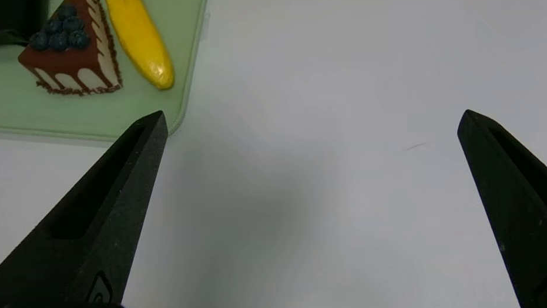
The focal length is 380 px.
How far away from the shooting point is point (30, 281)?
64 mm

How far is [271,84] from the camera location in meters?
0.34

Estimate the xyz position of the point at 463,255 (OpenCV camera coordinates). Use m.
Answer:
(0.145, 0.077, 0.291)

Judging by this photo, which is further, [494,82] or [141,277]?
[494,82]

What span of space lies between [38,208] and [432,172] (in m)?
0.33

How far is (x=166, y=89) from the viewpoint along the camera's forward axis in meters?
0.34

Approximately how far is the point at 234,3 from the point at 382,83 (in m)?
0.16

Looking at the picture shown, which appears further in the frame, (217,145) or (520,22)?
(520,22)

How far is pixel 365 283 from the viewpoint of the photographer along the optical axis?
0.29 m

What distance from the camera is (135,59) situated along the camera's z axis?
32.0cm

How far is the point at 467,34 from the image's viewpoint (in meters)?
0.35

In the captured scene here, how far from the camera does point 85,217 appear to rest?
0.08 m

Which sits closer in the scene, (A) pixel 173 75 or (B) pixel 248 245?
(B) pixel 248 245

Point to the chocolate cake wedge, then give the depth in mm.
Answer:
(72,46), 306 mm

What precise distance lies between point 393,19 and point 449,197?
17.3 cm

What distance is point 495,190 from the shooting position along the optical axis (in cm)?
9.8

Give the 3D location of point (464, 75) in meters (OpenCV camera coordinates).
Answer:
(0.171, -0.070, 0.335)

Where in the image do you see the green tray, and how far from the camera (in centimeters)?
(17, 113), 34.1 centimeters

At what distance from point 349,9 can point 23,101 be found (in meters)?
0.31
